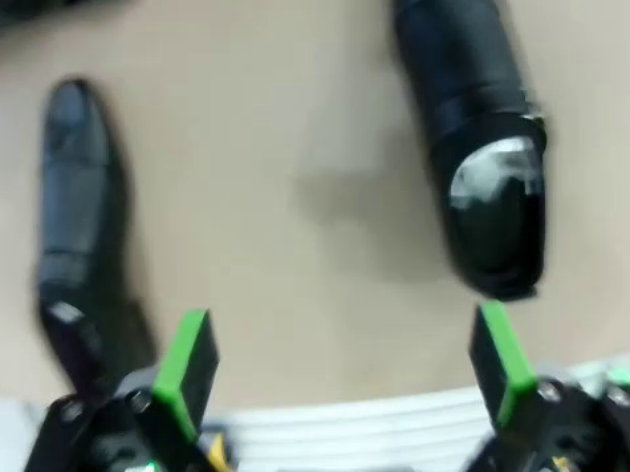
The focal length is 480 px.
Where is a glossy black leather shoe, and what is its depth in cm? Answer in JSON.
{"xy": [486, 137], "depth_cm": 26.9}
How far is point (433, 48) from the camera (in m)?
0.301
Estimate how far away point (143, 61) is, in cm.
36.8
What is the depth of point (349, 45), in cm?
35.5
